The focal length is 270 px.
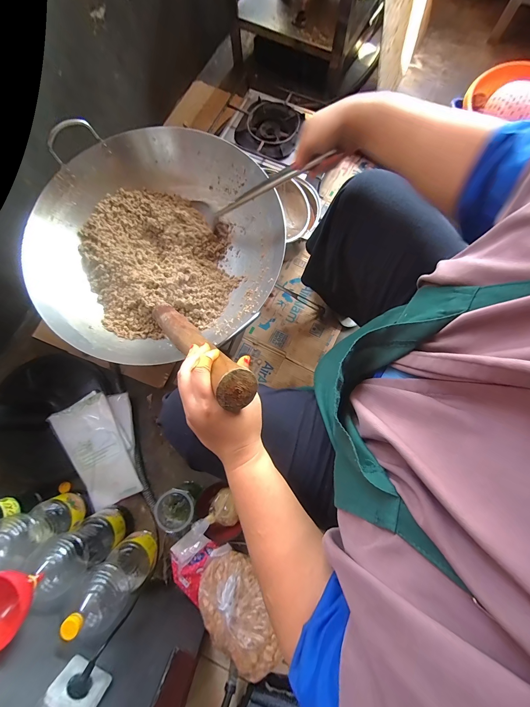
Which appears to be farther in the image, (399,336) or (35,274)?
(35,274)

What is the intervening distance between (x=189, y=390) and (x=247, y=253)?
0.527 metres

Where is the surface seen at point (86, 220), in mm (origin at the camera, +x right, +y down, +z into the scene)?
(-461, -342, 700)

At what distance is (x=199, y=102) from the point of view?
41.33 inches

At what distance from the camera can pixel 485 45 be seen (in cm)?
114.0

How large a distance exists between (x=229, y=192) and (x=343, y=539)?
0.785 metres

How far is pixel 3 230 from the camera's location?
74.7cm

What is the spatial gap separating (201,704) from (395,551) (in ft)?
2.578

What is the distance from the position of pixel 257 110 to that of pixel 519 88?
78.7 cm

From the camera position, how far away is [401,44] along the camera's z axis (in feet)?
3.149

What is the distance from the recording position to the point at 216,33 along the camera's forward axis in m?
1.003

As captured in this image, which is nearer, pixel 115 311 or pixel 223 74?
pixel 115 311

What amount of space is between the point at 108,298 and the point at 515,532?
79.4 centimetres

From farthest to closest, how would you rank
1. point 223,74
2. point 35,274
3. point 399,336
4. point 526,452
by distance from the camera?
point 223,74 > point 35,274 > point 399,336 > point 526,452

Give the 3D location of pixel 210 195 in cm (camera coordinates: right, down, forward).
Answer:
(-14.9, -43.6, 74.8)

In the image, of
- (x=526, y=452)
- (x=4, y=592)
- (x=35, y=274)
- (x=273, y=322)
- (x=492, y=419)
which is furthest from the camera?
(x=273, y=322)

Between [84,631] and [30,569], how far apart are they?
0.177 meters

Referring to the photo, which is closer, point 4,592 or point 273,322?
point 4,592

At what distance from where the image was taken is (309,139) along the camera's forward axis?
0.397 m

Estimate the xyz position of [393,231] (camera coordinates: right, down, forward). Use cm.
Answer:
(20.7, -19.8, 43.9)

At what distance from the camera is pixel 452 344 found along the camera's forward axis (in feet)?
0.675

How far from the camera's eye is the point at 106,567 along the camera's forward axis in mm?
568

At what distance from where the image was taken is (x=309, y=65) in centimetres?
102.7
